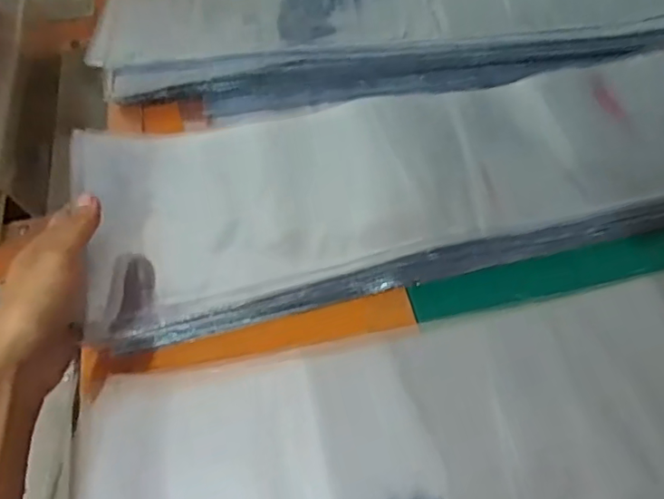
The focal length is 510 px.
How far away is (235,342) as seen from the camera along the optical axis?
14.64 inches

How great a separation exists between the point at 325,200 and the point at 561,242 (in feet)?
0.578

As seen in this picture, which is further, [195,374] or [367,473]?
[195,374]

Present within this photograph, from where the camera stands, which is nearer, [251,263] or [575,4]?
[251,263]

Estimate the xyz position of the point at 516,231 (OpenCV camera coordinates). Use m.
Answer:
(0.129, -0.013, 0.343)

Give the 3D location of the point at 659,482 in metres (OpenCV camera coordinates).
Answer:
(0.194, 0.137, 0.288)

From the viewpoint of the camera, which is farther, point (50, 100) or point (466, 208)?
point (50, 100)

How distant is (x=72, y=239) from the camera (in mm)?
311

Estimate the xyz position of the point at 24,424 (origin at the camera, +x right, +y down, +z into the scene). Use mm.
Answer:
(-156, 88, 294)

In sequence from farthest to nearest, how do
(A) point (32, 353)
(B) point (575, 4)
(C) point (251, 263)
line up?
1. (B) point (575, 4)
2. (C) point (251, 263)
3. (A) point (32, 353)

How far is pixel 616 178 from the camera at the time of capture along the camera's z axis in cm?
35.4

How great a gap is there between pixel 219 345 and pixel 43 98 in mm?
293

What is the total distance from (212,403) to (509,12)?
0.445 m

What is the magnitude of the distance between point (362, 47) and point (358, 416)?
12.43 inches

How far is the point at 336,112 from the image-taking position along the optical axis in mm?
400

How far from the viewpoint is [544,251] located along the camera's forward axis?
363 millimetres

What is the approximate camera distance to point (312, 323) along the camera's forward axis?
37.6cm

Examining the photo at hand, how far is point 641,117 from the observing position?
37.2 centimetres

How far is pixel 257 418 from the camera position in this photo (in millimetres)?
336

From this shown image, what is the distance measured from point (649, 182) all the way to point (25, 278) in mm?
400

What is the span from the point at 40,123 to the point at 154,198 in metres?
0.170

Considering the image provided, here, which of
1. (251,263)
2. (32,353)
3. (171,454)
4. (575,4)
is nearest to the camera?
(32,353)

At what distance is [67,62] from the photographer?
51.5 cm
